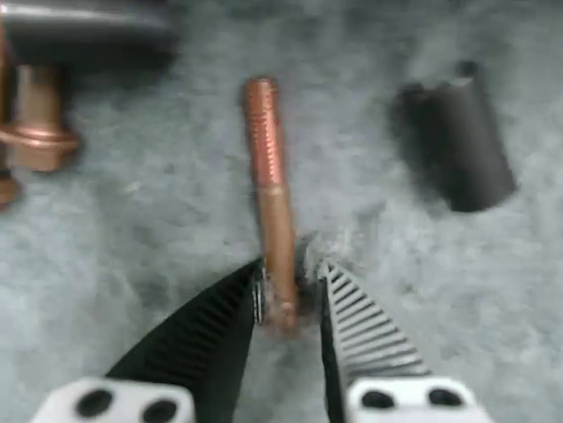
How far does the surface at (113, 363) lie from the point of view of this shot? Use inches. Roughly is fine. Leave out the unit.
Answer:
6
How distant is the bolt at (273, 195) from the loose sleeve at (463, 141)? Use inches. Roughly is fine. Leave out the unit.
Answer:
2
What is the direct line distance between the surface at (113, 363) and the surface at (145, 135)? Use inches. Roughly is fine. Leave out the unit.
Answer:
4
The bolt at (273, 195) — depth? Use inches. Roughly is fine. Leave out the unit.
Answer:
5
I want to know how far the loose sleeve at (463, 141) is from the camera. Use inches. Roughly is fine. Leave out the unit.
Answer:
4
